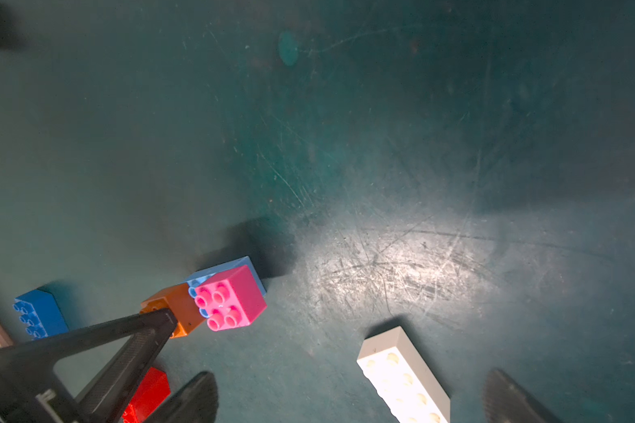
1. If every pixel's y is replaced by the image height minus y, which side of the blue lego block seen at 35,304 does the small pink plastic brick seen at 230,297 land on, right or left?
right
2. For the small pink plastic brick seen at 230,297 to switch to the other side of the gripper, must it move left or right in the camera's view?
right
